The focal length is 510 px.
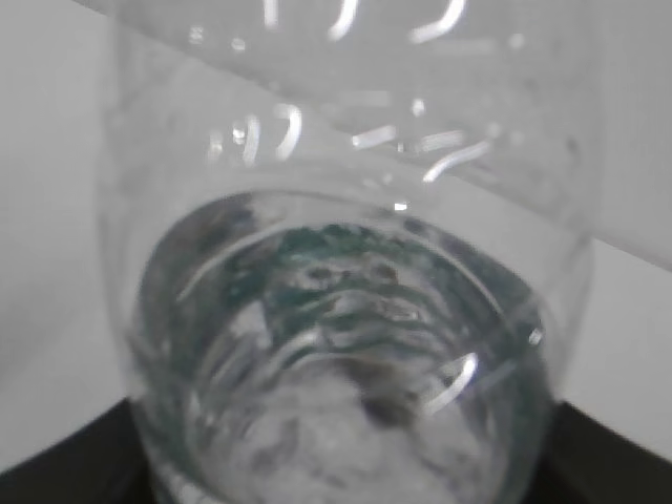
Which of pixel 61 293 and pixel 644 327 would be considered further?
pixel 644 327

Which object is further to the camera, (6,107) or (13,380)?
(6,107)

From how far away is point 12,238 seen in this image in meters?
0.355

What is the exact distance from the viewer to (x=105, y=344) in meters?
0.318

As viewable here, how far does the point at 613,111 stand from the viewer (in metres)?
0.436

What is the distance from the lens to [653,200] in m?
0.470

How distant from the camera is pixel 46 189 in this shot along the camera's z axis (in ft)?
1.290

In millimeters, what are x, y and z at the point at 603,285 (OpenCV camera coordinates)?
(243, 47, 476)

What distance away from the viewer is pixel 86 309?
33.2 cm

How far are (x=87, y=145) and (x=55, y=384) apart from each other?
0.223 metres

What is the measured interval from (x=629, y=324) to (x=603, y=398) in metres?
0.095

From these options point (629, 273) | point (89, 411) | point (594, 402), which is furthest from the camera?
point (629, 273)

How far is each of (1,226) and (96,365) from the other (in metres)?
0.133

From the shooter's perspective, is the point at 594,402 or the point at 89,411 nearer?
the point at 89,411

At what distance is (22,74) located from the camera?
0.484 metres

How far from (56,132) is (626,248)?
537 mm

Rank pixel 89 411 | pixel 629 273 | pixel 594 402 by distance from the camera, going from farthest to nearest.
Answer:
pixel 629 273 > pixel 594 402 > pixel 89 411

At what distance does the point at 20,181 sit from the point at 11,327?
13.4 centimetres

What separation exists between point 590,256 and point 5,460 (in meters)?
0.470

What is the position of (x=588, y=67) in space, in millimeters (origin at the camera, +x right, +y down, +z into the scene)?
(202, -134, 418)

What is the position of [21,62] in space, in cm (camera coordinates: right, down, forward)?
(-30.2, -16.3, 49.5)

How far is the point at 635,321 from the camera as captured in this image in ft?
1.481

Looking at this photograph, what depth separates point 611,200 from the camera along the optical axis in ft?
1.595
